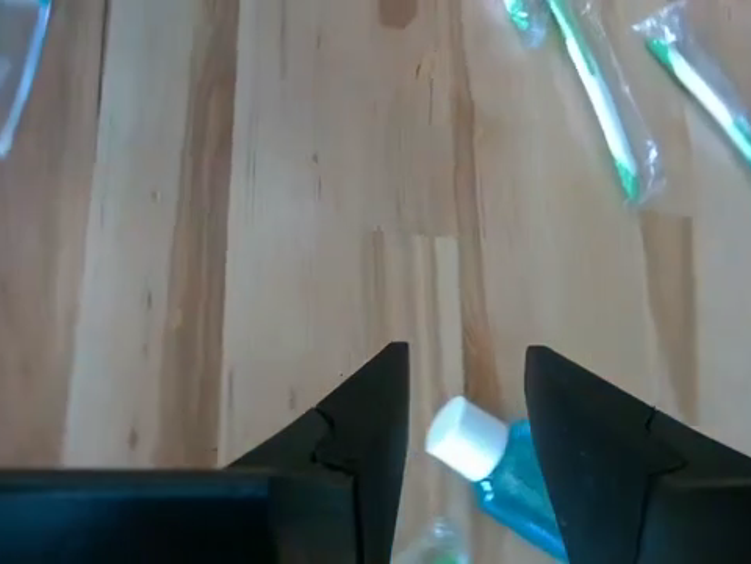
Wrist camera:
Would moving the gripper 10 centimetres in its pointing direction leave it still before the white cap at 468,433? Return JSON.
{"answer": false}

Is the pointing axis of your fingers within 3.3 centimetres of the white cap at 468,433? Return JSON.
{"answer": false}

